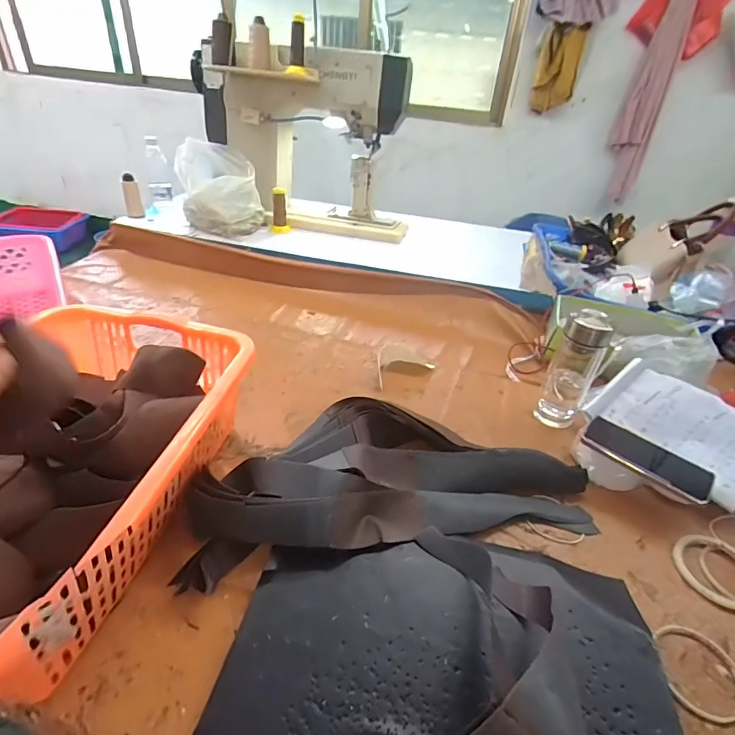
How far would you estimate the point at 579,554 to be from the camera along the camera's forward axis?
0.545 metres

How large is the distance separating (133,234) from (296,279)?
460 mm

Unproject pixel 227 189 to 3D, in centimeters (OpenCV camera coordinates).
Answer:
(-36.2, -46.0, 111.3)

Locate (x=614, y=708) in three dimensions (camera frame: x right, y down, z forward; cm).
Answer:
(22.4, 31.0, 39.2)

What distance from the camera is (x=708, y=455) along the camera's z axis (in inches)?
24.47

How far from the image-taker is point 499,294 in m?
1.073

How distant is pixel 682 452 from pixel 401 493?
1.425ft

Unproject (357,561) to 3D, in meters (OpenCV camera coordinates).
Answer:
(-0.011, 0.221, 0.491)

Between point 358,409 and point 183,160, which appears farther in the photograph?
point 183,160

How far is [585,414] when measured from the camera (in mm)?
739

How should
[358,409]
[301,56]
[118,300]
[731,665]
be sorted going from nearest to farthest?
[731,665], [358,409], [118,300], [301,56]

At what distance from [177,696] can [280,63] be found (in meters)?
1.279

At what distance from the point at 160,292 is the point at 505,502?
35.94 inches

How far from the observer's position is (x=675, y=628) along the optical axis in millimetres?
472

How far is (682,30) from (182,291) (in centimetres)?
209.4

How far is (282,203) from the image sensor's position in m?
1.194

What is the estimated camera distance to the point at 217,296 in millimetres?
1093

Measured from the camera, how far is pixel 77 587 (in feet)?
1.146

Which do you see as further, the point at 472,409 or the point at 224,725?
the point at 472,409

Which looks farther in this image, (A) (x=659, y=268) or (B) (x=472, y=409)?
(A) (x=659, y=268)

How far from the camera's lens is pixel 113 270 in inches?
44.84

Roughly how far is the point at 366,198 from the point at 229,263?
0.452 m

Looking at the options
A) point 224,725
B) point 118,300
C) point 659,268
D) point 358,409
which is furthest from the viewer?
point 659,268
